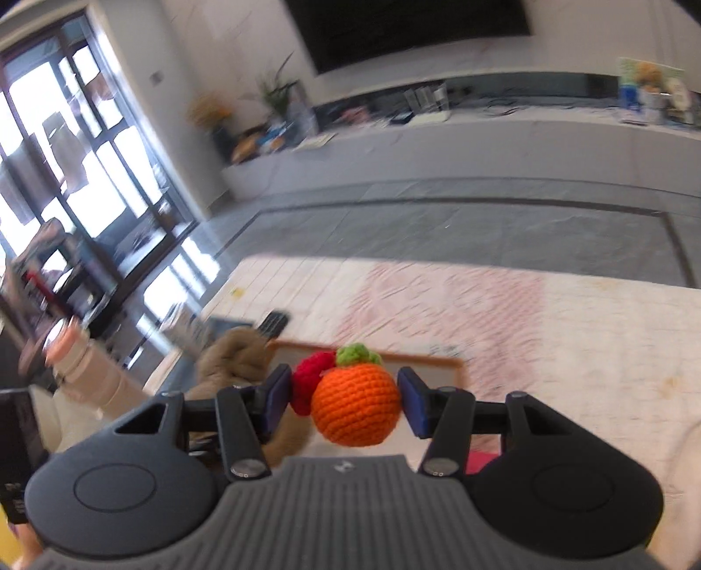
> Give a pixel on a crocheted orange fruit, and its distance along the optical axis in centimeters.
(356, 406), 11.1 cm
> Looking at this photo, is the surface at (235, 284) farther from the camera than the surface at (303, 58)? True or false?
False.
> what depth is the surface at (579, 439) at
(in centimeters)
5.3 cm.
